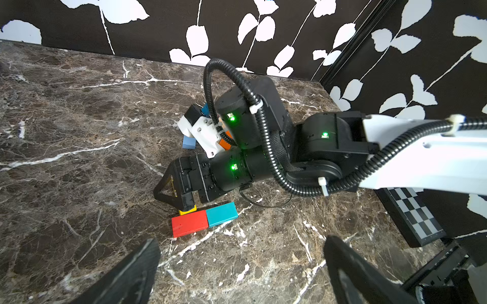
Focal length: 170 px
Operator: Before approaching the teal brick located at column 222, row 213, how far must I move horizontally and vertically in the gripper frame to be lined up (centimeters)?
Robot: 3.2 centimeters to the left, 16.5 centimeters down
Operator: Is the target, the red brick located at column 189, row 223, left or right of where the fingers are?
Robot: Left
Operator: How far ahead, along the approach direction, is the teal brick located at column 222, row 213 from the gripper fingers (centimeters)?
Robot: 17.5 centimeters
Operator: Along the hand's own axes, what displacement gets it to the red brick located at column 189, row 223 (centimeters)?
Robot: 8.6 centimeters to the left, 15.7 centimeters down, 14.8 centimeters forward
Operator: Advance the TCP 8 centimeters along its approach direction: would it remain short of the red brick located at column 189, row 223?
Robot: Yes
